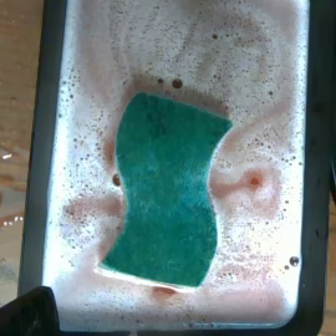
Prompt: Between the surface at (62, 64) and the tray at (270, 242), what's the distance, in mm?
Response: My estimate is 189 mm.

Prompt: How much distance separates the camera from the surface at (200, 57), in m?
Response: It's about 0.290 m away.

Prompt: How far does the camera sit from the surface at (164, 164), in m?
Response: The depth is 0.270 m.

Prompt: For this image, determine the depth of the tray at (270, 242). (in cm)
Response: I'd say 28.4 cm.

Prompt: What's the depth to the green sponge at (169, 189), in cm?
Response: Depth: 27.0 cm.

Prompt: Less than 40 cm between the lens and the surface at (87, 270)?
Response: Yes.

